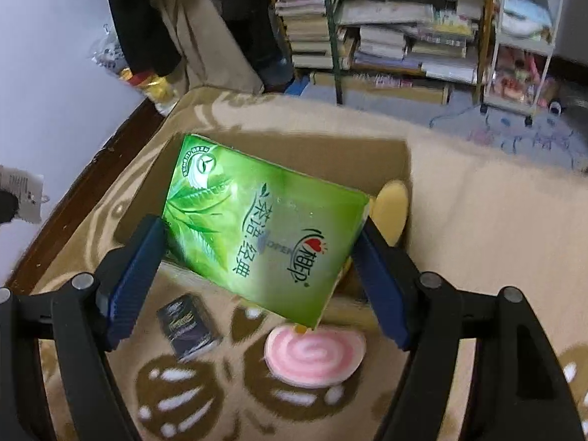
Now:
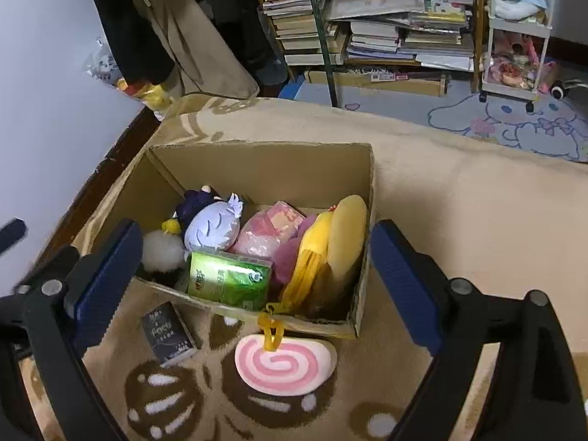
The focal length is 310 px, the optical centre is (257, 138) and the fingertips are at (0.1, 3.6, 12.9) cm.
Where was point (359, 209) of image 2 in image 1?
[403, 196]
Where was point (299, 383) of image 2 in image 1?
[331, 372]
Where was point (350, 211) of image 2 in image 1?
[394, 198]
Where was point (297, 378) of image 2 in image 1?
[330, 368]
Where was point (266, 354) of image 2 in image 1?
[299, 344]
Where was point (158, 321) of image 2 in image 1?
[177, 314]
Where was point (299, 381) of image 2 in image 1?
[331, 371]
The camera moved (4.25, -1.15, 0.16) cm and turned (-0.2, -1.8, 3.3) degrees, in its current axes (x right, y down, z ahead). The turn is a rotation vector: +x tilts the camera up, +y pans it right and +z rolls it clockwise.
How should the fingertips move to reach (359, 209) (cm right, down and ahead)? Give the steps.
In image 1: (403, 196)
Lens distortion: too large to triangulate
Depth ≈ 19.5 cm
Right of the camera ≈ 6.8 cm
Down from the camera ≈ 4.7 cm
Offset = (right, down, depth) - fingertips = (6.8, 4.7, 19.5) - (0.1, 3.6, 12.9) = (6.7, 1.1, 6.6) cm
Between the fingers? no
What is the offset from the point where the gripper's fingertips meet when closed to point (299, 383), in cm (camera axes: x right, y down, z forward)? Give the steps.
In image 1: (331, 372)
Lens distortion: too large to triangulate
Depth ≈ 17.9 cm
Right of the camera ≈ 3.2 cm
Down from the camera ≈ 18.6 cm
Offset = (right, down, depth) - fingertips = (3.2, 18.6, 17.9) - (0.1, 3.6, 12.9) = (3.1, 15.0, 5.0) cm
Between the fingers? no
